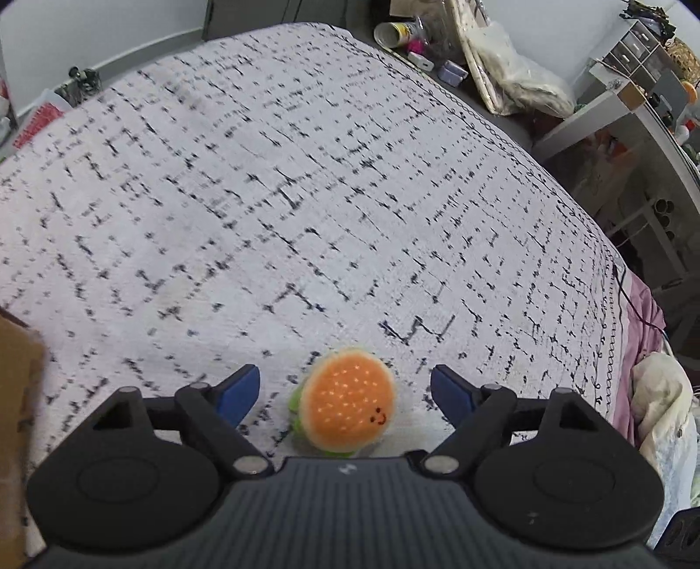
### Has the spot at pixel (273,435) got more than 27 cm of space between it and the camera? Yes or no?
No.

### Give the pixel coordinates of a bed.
(307,198)

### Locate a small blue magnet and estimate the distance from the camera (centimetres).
I can't see the small blue magnet here.

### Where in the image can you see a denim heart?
There isn't a denim heart in this view.

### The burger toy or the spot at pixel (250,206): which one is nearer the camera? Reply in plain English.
The burger toy, by the look of it.

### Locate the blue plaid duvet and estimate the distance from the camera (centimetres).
I can't spot any blue plaid duvet.

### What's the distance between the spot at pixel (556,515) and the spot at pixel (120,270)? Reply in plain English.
~23.4 cm

